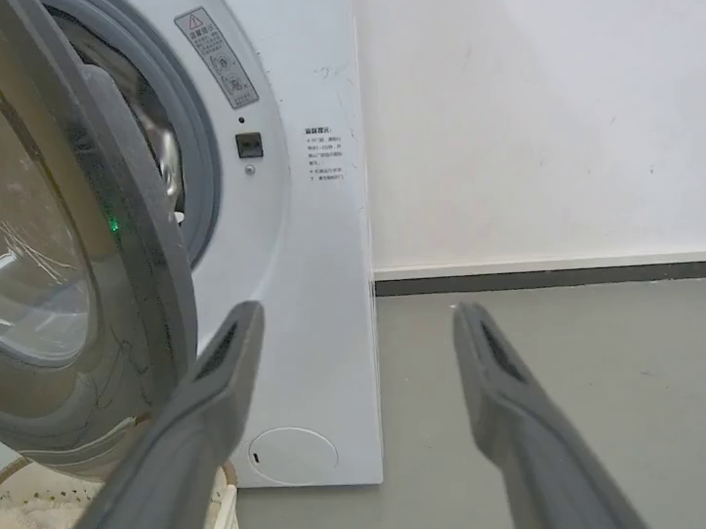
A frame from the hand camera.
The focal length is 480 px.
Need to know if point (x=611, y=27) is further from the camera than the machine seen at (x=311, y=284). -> yes
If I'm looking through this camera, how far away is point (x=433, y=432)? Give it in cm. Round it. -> 73 centimeters
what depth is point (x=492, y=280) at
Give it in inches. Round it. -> 41 inches
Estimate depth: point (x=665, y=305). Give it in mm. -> 965 millimeters
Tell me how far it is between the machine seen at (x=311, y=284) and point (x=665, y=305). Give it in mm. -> 842 millimeters
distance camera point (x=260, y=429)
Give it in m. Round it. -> 0.57 meters
